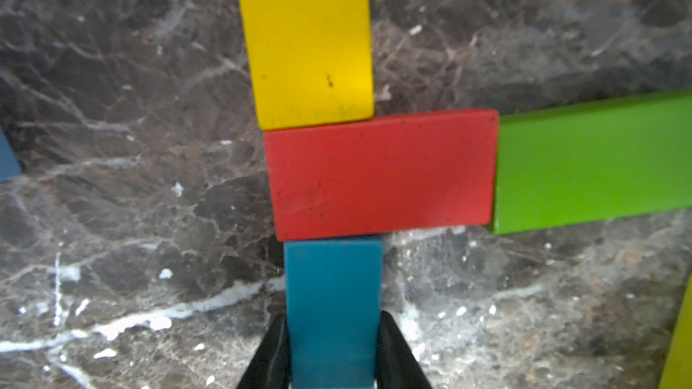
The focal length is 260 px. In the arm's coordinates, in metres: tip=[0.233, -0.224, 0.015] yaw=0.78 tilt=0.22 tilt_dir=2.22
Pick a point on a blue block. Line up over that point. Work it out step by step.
Blue block: at (333, 284)
Where the gripper would land: (328, 324)
Gap right in the picture ~ 0.001 m
Gap up in the picture ~ 0.024 m
Picture right, in the arm's axes = (cos(yaw), sin(yaw)) = (cos(0.78), sin(0.78)) = (0.711, 0.703)
Picture up, in the arm's axes = (-sin(yaw), cos(yaw)) = (-0.703, 0.711)
Move = gap right * picture right + gap up * picture up = 0.001 * (0.711, 0.703) + 0.024 * (-0.703, 0.711) = (-0.016, 0.018) m
Target = tip + move = (0.233, -0.224) + (-0.016, 0.018) = (0.217, -0.206) m
Distance to move = sqrt((-0.016)**2 + 0.018**2) = 0.024 m
Already lined up (within 0.02 m)? 0.024 >= 0.02, so no
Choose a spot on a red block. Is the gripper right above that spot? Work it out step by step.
Red block: at (381, 174)
Where the gripper would land: (328, 324)
Gap right in the picture ~ 0.013 m
Gap up in the picture ~ 0.056 m
Picture right, in the arm's axes = (cos(yaw), sin(yaw)) = (cos(0.78), sin(0.78)) = (0.711, 0.703)
Picture up, in the arm's axes = (-sin(yaw), cos(yaw)) = (-0.703, 0.711)
Move = gap right * picture right + gap up * picture up = 0.013 * (0.711, 0.703) + 0.056 * (-0.703, 0.711) = (-0.030, 0.049) m
Target = tip + move = (0.233, -0.224) + (-0.030, 0.049) = (0.203, -0.175) m
Distance to move = sqrt((-0.030)**2 + 0.049**2) = 0.057 m
Lined up (within 0.02 m)? 0.057 >= 0.02, so no
